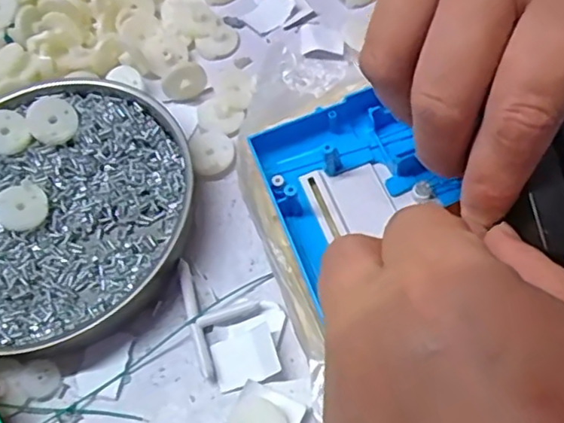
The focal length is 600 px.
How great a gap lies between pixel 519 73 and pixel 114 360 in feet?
0.62

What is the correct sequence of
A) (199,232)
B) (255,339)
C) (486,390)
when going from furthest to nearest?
(199,232) → (255,339) → (486,390)

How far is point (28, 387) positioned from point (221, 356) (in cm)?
8.1

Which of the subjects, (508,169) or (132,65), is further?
(132,65)

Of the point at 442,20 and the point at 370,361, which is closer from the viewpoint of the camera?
the point at 370,361

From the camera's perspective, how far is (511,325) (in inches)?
4.66

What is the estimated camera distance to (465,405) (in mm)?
115

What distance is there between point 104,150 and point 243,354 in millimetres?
122

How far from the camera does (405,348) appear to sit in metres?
0.12

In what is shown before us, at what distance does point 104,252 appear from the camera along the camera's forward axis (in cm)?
27.5

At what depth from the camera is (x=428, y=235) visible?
145mm

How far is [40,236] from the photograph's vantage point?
28.1 centimetres

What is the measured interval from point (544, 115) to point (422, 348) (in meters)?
0.07

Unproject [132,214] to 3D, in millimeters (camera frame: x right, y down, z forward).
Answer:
(-70, 1, 281)

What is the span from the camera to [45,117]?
0.964ft

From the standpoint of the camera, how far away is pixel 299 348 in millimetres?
243

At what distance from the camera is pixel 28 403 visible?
247mm

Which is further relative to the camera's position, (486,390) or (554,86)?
(554,86)

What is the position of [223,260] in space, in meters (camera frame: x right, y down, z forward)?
(-0.026, 0.022, 0.269)

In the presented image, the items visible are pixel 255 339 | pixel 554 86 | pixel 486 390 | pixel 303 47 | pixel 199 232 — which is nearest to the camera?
pixel 486 390

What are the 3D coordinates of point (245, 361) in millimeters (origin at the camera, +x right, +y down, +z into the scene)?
(-14, 60, 239)

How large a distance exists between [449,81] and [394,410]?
0.294 ft

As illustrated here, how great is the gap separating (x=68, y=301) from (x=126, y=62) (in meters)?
0.13
